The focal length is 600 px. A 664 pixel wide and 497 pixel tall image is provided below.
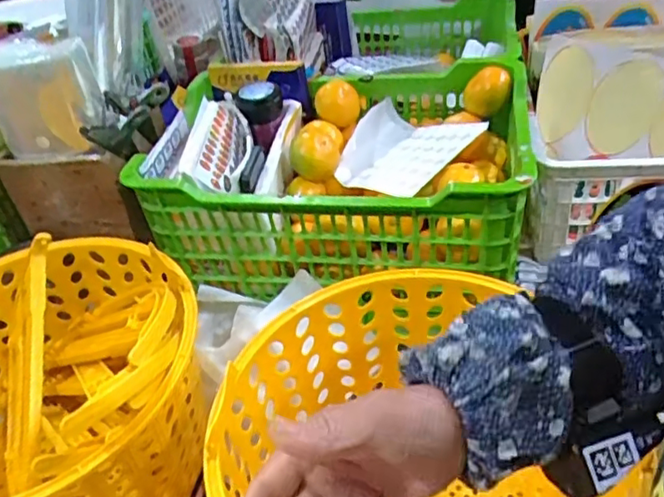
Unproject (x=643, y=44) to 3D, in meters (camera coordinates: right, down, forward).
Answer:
(0.459, -0.300, 0.884)

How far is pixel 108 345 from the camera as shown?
0.599m

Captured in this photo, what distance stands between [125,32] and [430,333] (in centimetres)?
55.0

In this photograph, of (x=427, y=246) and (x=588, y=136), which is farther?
(x=588, y=136)

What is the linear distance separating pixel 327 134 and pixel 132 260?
321 mm

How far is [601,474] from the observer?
315 millimetres

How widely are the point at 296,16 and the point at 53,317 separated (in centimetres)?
66.9

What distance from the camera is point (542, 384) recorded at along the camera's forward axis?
303 mm

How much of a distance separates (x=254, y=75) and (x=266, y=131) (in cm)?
10.1

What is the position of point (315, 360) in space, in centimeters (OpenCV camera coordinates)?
(-1.7, 11.6, 62.2)

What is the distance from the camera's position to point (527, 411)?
0.302 metres

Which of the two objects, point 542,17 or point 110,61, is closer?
point 110,61

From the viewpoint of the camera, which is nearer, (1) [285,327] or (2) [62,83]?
(1) [285,327]

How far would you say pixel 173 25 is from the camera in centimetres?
145.2

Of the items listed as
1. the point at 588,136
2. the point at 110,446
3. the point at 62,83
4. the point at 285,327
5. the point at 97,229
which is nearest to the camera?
the point at 110,446

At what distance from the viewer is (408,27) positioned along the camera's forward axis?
1215 mm

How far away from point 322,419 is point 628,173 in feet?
2.093

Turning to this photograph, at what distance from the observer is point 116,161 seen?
0.775 metres

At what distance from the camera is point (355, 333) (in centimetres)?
63.1

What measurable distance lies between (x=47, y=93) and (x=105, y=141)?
0.086 m

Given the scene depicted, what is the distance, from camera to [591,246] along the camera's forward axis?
1.165ft

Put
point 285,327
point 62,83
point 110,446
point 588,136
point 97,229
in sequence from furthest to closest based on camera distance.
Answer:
point 588,136, point 97,229, point 62,83, point 285,327, point 110,446

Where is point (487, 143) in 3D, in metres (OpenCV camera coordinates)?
(0.220, -0.149, 0.849)
